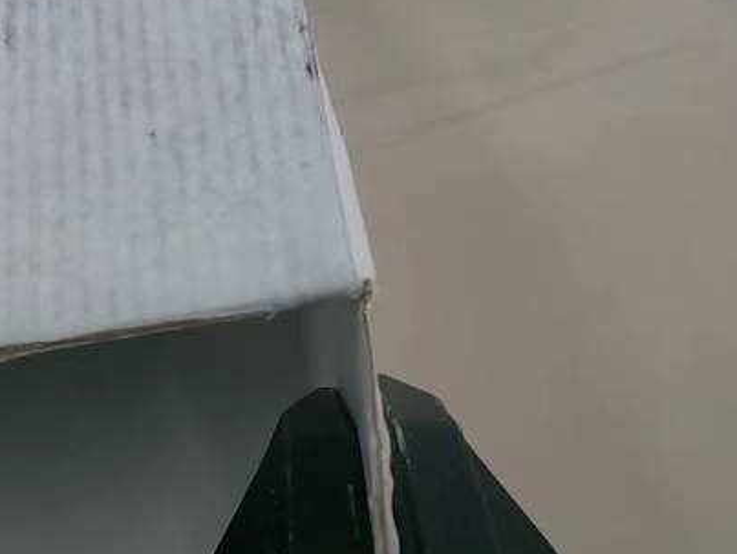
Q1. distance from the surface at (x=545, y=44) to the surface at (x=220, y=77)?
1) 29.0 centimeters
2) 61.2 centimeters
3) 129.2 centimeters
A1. 1)

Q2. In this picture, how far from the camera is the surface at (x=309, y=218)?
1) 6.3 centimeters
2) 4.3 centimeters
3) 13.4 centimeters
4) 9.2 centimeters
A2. 1)

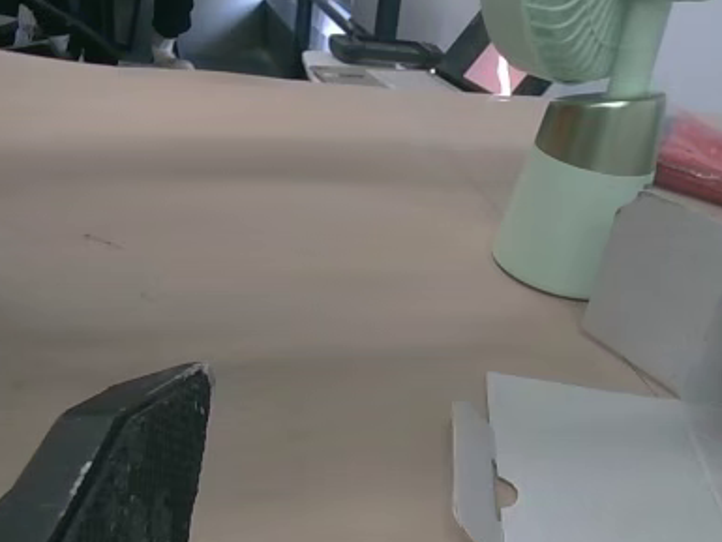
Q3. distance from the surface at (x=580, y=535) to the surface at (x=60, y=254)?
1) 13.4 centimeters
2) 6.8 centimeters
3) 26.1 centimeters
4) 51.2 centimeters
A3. 3)

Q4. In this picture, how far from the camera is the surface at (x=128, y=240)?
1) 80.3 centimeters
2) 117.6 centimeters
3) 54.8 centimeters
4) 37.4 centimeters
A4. 4)

